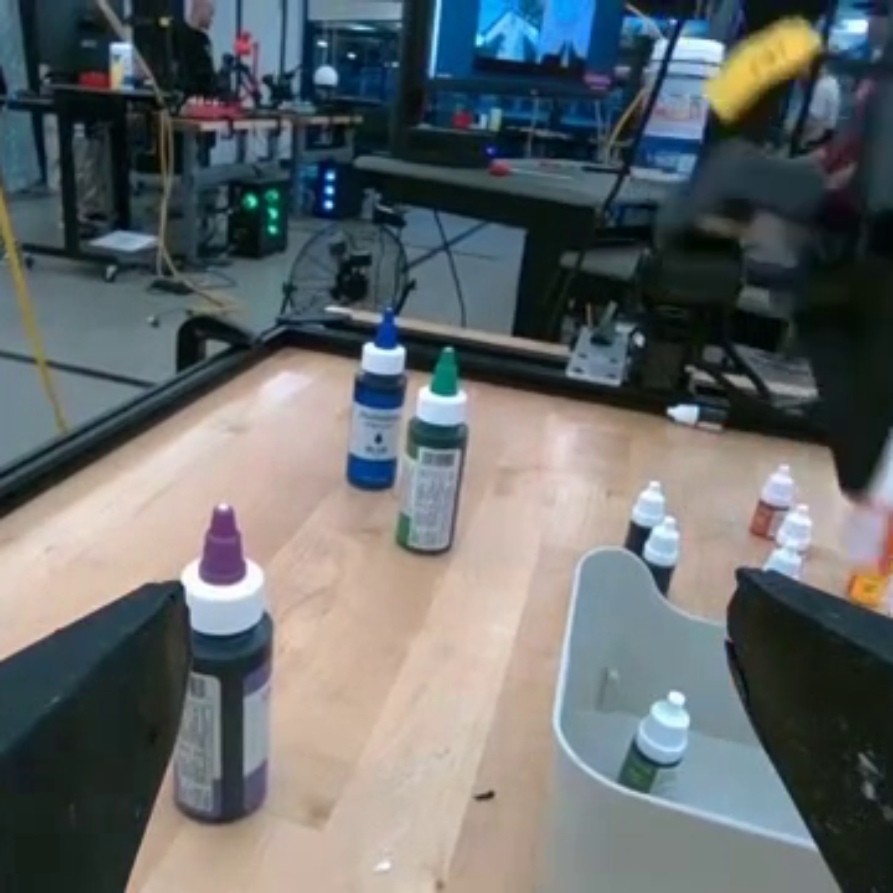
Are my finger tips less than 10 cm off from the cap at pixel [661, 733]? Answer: Nope.
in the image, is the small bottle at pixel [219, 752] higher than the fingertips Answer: Nope.
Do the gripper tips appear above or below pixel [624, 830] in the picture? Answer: Above.
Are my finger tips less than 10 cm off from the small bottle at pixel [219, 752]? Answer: Nope.
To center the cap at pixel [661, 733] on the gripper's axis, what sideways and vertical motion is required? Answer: Right by 8.6 cm, then down by 12.7 cm.
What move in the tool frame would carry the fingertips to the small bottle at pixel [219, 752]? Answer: Left by 6.3 cm, then down by 12.7 cm, then forward by 11.7 cm.
